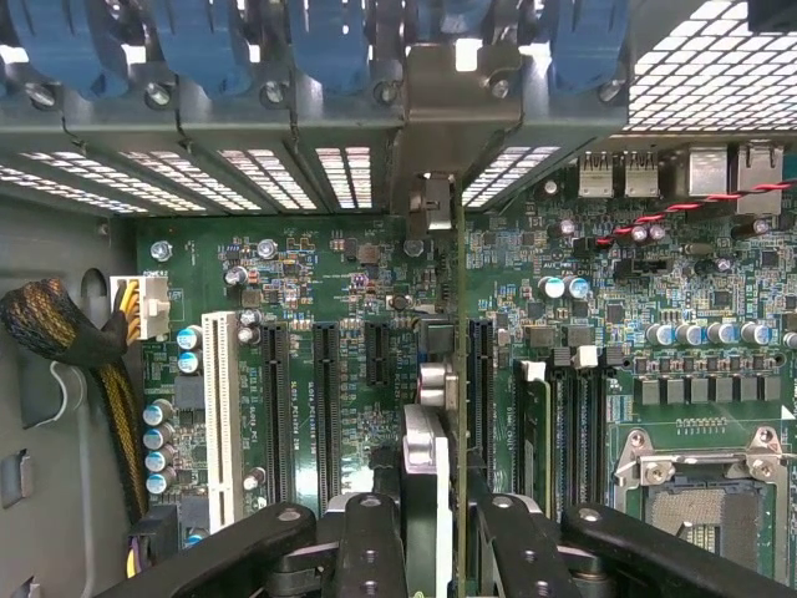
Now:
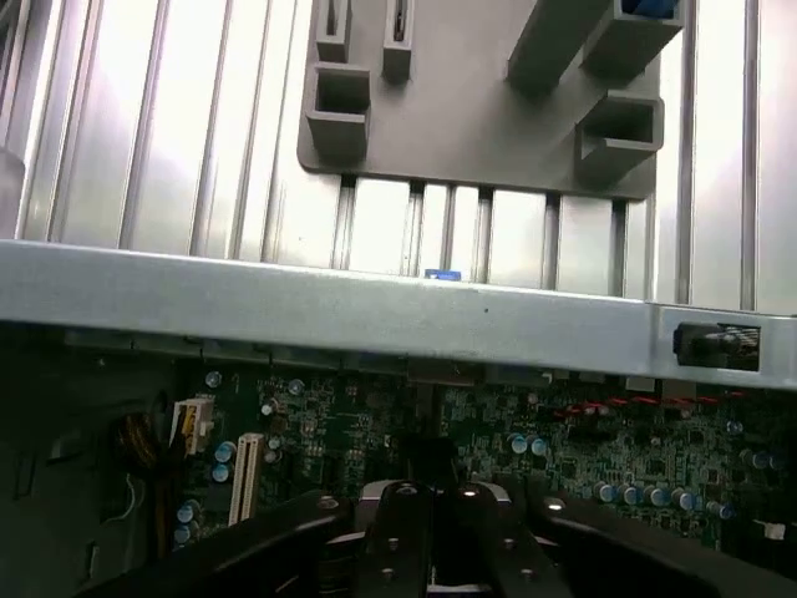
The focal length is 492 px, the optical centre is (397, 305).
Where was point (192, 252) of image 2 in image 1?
hidden
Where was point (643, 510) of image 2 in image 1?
[707, 351]
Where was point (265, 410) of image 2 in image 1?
[231, 279]
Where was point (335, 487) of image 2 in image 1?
[332, 364]
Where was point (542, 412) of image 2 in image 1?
[579, 246]
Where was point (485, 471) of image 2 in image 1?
[514, 327]
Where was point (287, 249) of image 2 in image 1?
hidden
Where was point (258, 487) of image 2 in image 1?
[238, 375]
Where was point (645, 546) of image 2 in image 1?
on the gripper
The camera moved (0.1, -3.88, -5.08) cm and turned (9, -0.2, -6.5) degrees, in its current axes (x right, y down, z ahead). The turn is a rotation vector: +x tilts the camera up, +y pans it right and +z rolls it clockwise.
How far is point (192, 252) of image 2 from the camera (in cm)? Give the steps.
Match in image 1: hidden, so can't triangulate
Depth by eye ≈ 27.4 cm
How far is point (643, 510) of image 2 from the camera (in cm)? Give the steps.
Match in image 1: (707, 351)
Lens distortion: small
Corrected for the turn = (707, 351) rotated by (-9, 0.2, 6.5) degrees = (708, 468)
Disparity in x = 708 - 643 = 65 px
Pixels from centre = 708 - 397 = 311 px
Depth = (focal length * move right - pixels from centre * move ahead) / disparity = (492 * 0.1 - 311 * (-5.08)) / 65 = (49.2 - (-1579.88)) / 65 = 1629.08 / 65 = 25.1 cm
